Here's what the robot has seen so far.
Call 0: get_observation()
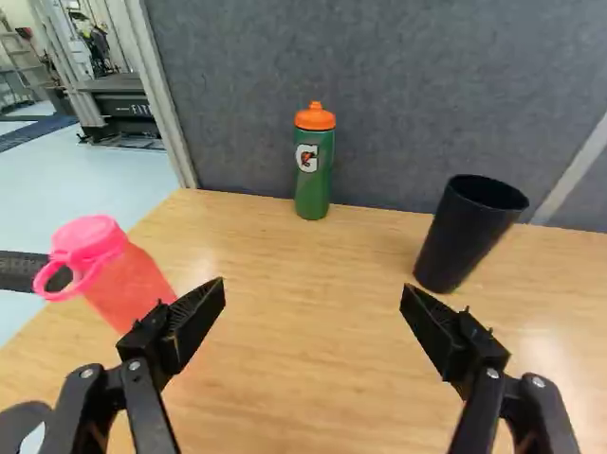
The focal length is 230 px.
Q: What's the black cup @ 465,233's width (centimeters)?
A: 8.6
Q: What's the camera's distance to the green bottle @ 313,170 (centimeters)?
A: 41.6
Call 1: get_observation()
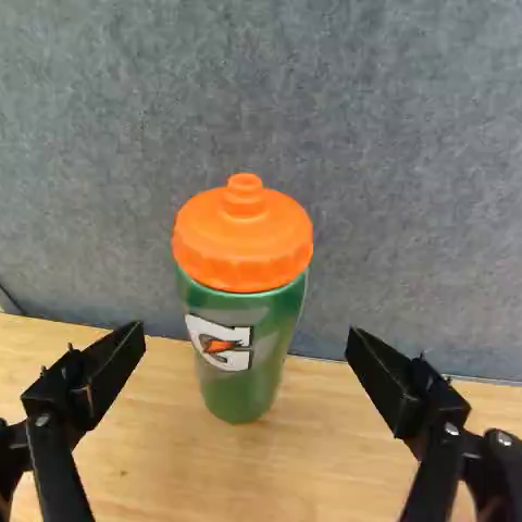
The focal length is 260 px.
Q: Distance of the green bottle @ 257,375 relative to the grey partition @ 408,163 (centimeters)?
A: 17.0
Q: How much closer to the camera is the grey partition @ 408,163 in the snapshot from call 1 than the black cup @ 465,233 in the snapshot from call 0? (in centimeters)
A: 11.0
